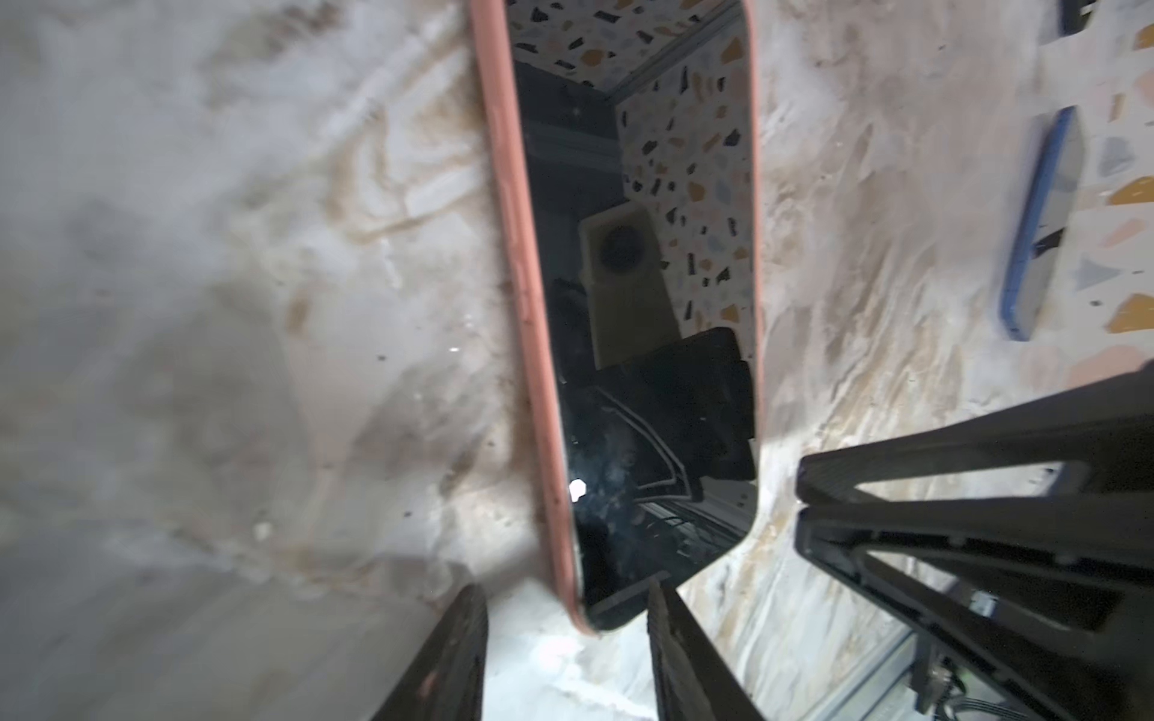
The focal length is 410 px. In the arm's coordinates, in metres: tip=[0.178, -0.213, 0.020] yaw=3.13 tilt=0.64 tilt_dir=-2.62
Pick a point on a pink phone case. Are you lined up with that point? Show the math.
Pink phone case: pixel (531, 349)
Spot straight below the gripper: (536, 580)
Offset right in the image ≈ -0.004 m
Offset up in the image ≈ 0.057 m
Image right, in the arm's axes = (cos(yaw), sin(yaw)) = (cos(3.13), sin(3.13)) = (-1.000, 0.012)
Image up, in the arm's axes = (-sin(yaw), cos(yaw)) = (-0.012, -1.000)
Move = offset right · image right + offset up · image up = -0.004 · (-1.000, 0.012) + 0.057 · (-0.012, -1.000) = (0.003, -0.057) m
Target = tip + move = (0.178, -0.213) + (0.003, -0.057) = (0.181, -0.270) m
Length of the move = √(0.003² + (-0.057)²) = 0.057 m
Lined up (within 0.02 m)? 0.057 ≥ 0.02, so no
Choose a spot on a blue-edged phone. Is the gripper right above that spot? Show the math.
Blue-edged phone: pixel (1043, 224)
Spot straight below the gripper: (536, 580)
Offset right in the image ≈ 0.398 m
Offset up in the image ≈ 0.121 m
Image right, in the arm's axes = (cos(yaw), sin(yaw)) = (cos(3.13), sin(3.13)) = (-1.000, 0.012)
Image up, in the arm's axes = (-sin(yaw), cos(yaw)) = (-0.012, -1.000)
Move = offset right · image right + offset up · image up = 0.398 · (-1.000, 0.012) + 0.121 · (-0.012, -1.000) = (-0.399, -0.116) m
Target = tip + move = (0.178, -0.213) + (-0.399, -0.116) = (-0.221, -0.329) m
Length of the move = √((-0.399)² + (-0.116)²) = 0.416 m
Lined up (within 0.02 m)? 0.416 ≥ 0.02, so no
